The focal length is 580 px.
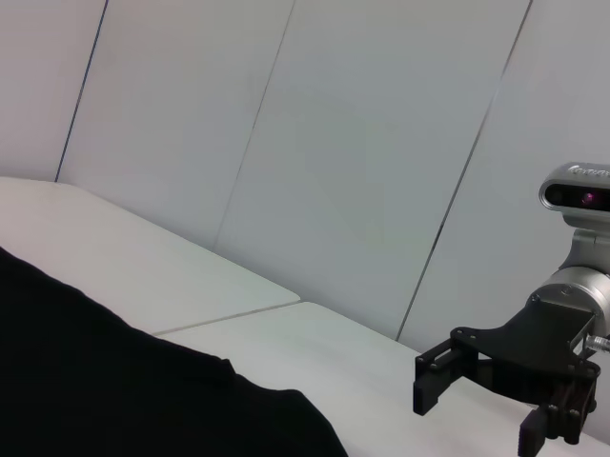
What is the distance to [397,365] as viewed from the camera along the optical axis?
0.799m

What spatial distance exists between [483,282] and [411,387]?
223 mm

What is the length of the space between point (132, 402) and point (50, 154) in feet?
2.555

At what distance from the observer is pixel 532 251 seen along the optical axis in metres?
0.835

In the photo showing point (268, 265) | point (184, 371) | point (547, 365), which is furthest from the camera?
point (268, 265)

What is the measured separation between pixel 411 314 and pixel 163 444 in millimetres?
557

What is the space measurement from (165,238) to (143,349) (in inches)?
19.41

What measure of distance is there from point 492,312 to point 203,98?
61.1cm

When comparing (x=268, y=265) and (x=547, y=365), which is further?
(x=268, y=265)

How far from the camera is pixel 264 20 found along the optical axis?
993 millimetres

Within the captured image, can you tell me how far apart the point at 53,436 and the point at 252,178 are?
0.666 meters

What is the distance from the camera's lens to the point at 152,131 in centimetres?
109.7

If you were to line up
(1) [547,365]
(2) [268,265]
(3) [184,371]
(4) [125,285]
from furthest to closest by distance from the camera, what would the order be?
(2) [268,265], (4) [125,285], (3) [184,371], (1) [547,365]

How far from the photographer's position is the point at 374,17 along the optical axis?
0.918 m

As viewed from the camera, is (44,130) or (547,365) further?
(44,130)

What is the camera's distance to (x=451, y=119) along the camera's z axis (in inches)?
34.37

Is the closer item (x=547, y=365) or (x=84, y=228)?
(x=547, y=365)

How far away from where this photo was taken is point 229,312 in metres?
0.768

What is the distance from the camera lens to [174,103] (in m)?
1.074

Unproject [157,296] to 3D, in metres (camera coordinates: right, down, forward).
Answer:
(-0.179, 0.083, 0.738)

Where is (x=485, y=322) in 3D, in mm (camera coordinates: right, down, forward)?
(276, 135, 863)

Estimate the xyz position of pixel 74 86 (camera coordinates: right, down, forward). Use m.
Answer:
(-0.419, -0.273, 1.099)

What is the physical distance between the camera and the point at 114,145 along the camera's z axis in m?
1.133
